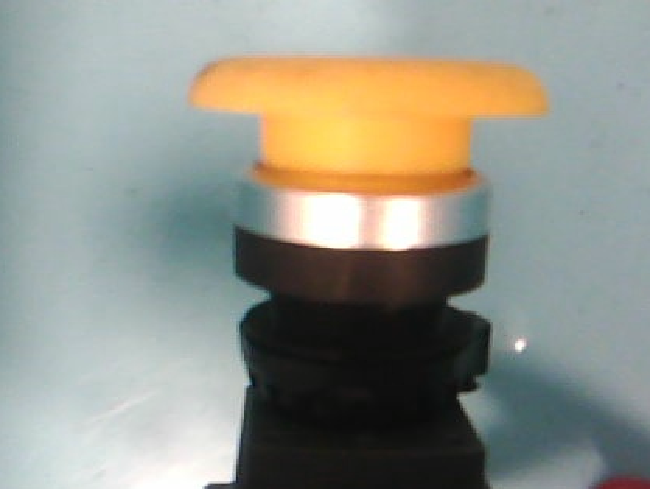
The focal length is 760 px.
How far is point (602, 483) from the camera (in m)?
0.14
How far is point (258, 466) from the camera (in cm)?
8.2
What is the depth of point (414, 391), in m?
0.09
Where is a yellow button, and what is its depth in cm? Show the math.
Position in the image: (339, 116)
Edges: (367, 174), (369, 58)
Span in pixels = sqrt((369 - 367)^2 + (174 - 58)^2) = 116 px
True span: about 1.2 cm
Depth = focal length * true span / span in pixels = 760 * 1.2 / 116 = 7.9 cm
